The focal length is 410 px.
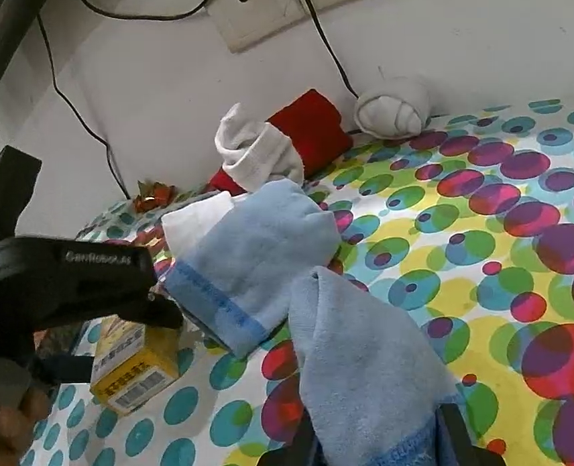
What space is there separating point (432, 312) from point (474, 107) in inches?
8.40

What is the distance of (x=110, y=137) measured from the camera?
1.714 feet

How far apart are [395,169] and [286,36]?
16.1 cm

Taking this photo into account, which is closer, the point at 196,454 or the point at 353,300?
the point at 353,300

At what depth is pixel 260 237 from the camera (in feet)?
0.725

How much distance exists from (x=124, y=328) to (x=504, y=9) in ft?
1.107

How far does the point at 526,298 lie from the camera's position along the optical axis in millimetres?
142

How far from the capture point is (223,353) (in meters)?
0.220

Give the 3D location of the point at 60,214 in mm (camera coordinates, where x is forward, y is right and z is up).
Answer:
(731, -450, 57)

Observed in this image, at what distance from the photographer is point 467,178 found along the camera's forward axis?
229 mm

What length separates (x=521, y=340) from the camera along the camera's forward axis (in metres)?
0.130

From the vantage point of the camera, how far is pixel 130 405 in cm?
22.4

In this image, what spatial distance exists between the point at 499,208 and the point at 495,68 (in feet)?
0.491

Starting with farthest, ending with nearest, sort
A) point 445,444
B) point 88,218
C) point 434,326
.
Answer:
point 88,218, point 434,326, point 445,444

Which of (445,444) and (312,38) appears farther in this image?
(312,38)

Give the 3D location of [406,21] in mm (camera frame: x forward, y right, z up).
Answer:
(283, 81, 169)

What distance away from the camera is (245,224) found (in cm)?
22.4

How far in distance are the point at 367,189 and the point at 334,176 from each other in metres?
0.048

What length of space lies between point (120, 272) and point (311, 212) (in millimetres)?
105

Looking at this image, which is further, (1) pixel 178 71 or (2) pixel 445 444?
(1) pixel 178 71

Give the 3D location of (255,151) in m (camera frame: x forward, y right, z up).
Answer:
(0.269, -0.022, 0.053)

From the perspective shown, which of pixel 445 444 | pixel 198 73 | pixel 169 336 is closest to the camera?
pixel 445 444

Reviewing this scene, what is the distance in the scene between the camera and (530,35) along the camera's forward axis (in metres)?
0.243
